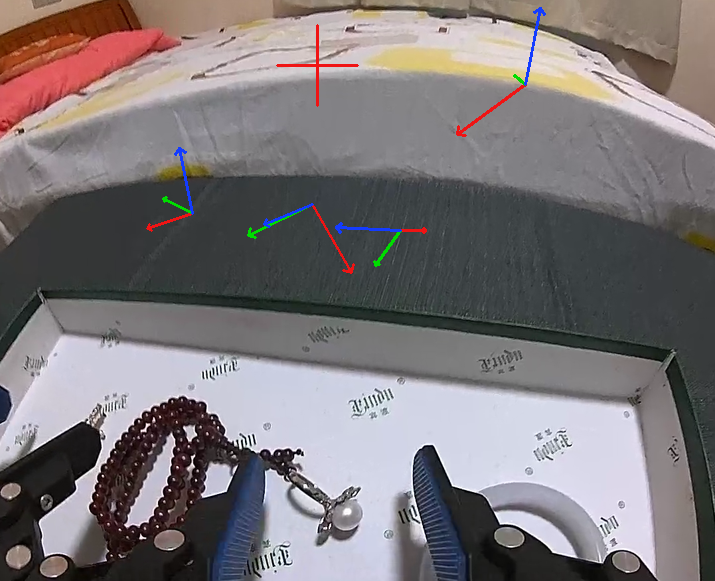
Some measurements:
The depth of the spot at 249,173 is 397 millimetres.
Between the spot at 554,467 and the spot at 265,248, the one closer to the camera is the spot at 554,467.
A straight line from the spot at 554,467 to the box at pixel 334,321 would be 105 millimetres long.
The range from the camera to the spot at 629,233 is 295 millimetres.
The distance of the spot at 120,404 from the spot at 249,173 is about 290 millimetres.
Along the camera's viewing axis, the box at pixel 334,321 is 161 millimetres out.
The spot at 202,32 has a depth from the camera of 1556 millimetres.
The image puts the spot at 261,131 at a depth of 381 millimetres.
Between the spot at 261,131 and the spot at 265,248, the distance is 168 millimetres.
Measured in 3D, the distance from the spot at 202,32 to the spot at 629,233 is 1979 millimetres.
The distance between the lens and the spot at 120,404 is 164 millimetres.
